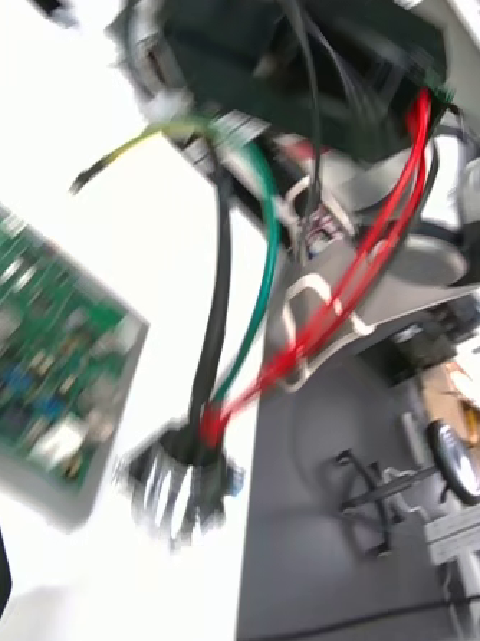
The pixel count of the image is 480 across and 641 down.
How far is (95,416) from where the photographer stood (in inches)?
13.30

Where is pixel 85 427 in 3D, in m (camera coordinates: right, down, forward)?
(-0.086, 0.059, 0.327)

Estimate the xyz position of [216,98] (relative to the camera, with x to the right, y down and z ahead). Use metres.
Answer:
(-0.009, -0.085, 0.210)

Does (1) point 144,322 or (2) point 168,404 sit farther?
(2) point 168,404

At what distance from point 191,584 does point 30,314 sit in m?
0.31

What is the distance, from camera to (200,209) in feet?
2.99

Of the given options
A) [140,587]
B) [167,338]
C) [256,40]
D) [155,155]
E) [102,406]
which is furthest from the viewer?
[155,155]

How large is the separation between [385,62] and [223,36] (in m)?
0.07

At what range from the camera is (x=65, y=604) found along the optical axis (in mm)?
430

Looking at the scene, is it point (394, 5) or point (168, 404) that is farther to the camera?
point (168, 404)

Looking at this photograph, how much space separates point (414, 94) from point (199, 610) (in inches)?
18.40

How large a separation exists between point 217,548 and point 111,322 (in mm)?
294

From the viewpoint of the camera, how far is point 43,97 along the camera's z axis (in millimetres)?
725

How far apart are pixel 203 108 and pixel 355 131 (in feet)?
0.22

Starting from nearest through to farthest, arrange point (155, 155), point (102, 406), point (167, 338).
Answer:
point (102, 406)
point (167, 338)
point (155, 155)

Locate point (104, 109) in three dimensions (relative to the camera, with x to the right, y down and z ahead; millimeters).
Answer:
(-205, -318, 833)

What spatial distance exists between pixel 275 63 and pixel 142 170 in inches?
25.66

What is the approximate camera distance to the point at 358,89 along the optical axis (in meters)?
0.22

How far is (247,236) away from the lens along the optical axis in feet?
3.27

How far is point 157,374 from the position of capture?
0.63m

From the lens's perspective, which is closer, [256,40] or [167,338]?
[256,40]

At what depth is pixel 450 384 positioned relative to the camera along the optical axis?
2659 mm

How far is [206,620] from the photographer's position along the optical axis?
519 mm
